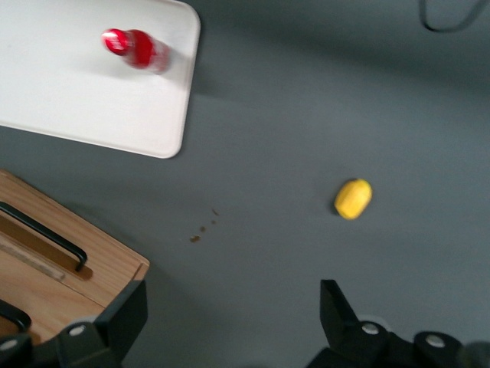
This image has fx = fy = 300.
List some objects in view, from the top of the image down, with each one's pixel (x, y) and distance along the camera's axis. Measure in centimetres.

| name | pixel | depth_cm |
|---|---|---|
| red plastic bottle | [140, 50] | 39.0 |
| yellow oval object | [354, 195] | 56.1 |
| wooden drawer cabinet | [40, 278] | 44.6 |

